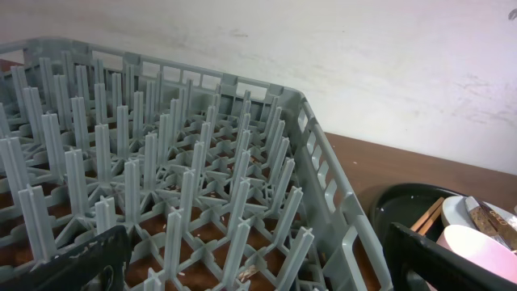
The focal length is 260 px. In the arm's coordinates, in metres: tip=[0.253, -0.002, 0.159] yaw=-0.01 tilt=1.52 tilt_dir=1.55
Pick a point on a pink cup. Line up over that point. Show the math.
Pink cup: pixel (481, 247)
Where the gripper would land: below the image
Error right in the image ≈ 0.264 m
Error up in the image ≈ 0.121 m
Image right, in the arm's axes = (cos(yaw), sin(yaw)) = (cos(-0.01), sin(-0.01)) = (1.000, -0.010)
Image up, in the arm's axes = (-sin(yaw), cos(yaw)) = (0.010, 1.000)
Move = error right × image right + error up × image up = 0.264 × (1.000, -0.010) + 0.121 × (0.010, 1.000) = (0.265, 0.118) m
New position = tip + move = (0.253, -0.002) + (0.265, 0.118) = (0.518, 0.116) m
Length of the move = √(0.265² + 0.118²) = 0.290 m
Lined up already (within 0.02 m)? 0.290 ≥ 0.02, so no
